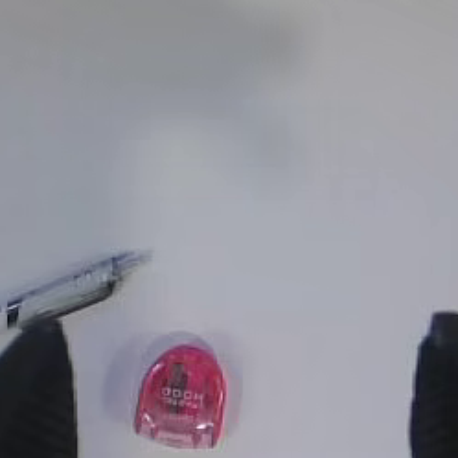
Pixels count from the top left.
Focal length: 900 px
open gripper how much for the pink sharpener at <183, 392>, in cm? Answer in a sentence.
Width-wise, the pink sharpener at <183, 392> comes in at 3.7 centimeters.

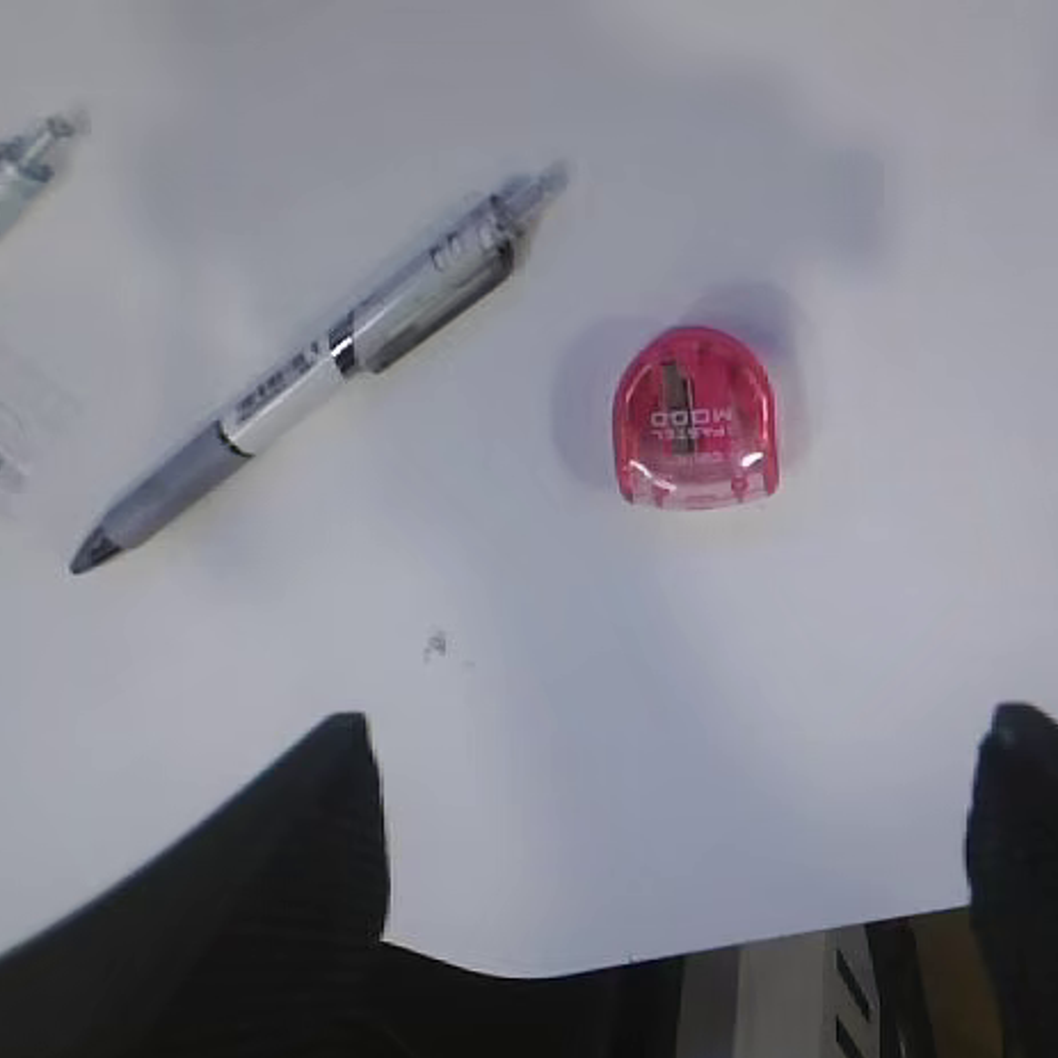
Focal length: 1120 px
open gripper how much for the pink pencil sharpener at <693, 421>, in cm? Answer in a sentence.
Width-wise, the pink pencil sharpener at <693, 421> comes in at 3.6 centimeters.

